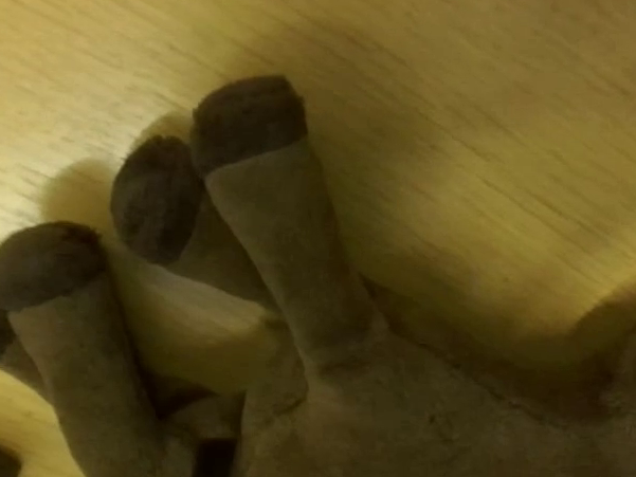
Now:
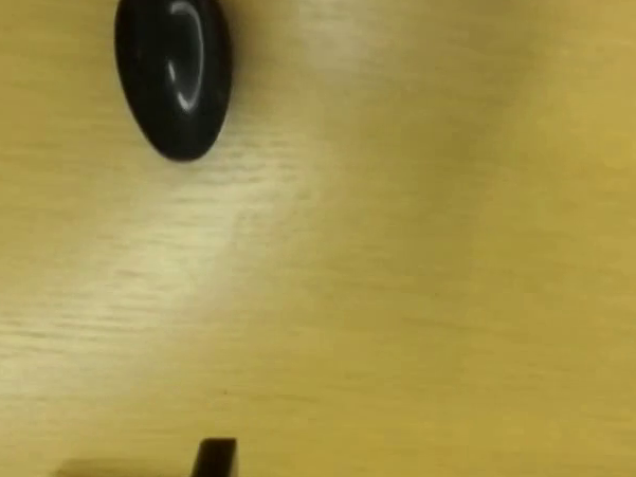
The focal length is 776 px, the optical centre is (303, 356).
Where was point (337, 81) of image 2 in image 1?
out of view
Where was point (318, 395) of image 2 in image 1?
hidden
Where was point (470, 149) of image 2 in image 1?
[321, 25]
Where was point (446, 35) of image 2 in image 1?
out of view
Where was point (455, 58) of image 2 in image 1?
out of view
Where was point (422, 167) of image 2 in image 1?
[253, 23]
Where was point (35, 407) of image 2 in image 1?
out of view
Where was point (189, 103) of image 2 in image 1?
out of view
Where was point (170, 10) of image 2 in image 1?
out of view
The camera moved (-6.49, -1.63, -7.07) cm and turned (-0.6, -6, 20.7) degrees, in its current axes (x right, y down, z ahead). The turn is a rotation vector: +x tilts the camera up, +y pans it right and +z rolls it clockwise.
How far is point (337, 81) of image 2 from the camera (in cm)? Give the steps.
Match in image 1: out of view, so can't triangulate
Estimated depth ≈ 25.8 cm
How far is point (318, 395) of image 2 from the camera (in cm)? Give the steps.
Match in image 1: hidden, so can't triangulate
Estimated depth ≈ 31.6 cm
